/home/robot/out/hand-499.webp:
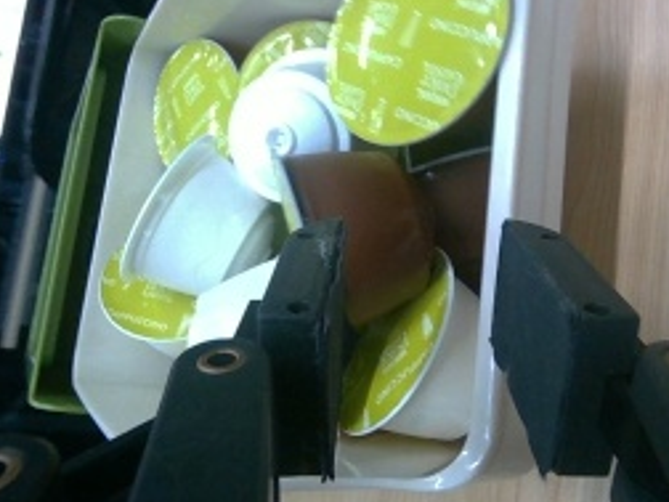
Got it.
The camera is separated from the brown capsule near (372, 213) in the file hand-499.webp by 13.0 centimeters.
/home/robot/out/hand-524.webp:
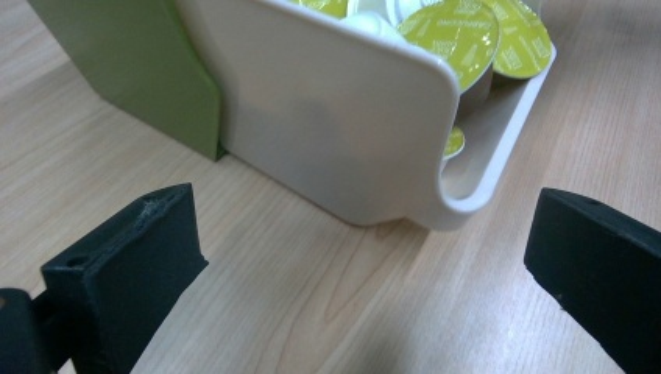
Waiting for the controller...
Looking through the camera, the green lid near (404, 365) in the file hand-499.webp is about 13.4 centimeters away.
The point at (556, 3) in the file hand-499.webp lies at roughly 13.0 centimeters from the camera.
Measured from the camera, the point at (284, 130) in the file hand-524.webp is 14.6 centimeters away.
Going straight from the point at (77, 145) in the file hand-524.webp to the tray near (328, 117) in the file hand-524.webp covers 19.3 centimeters.
